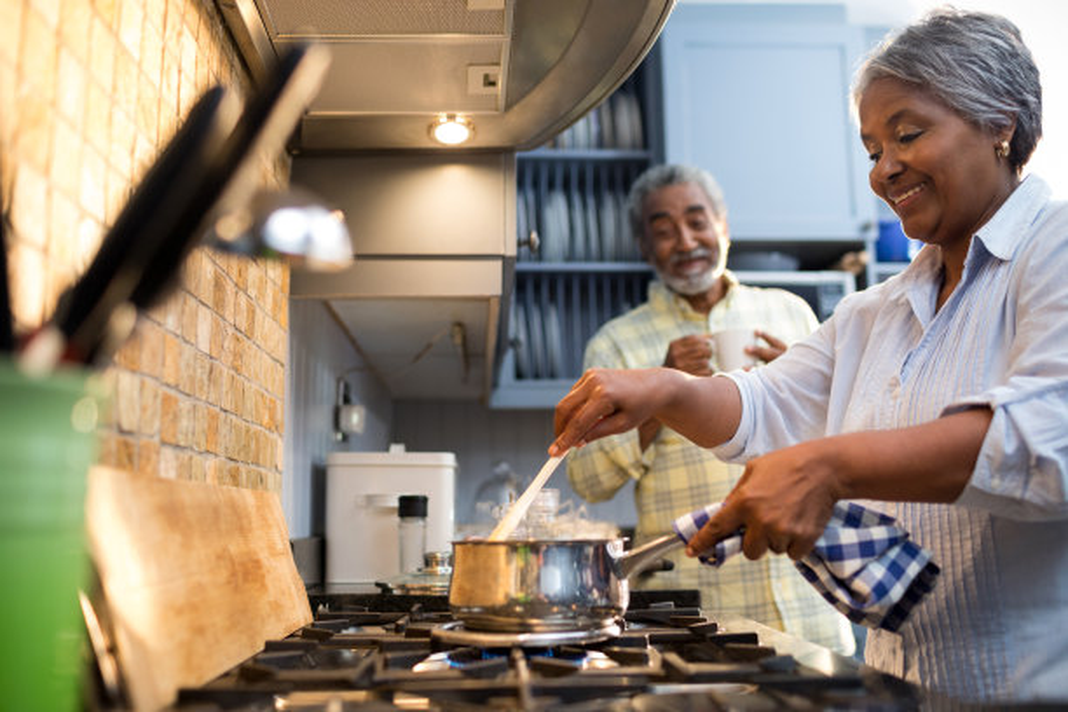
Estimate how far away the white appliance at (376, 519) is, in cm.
177.0
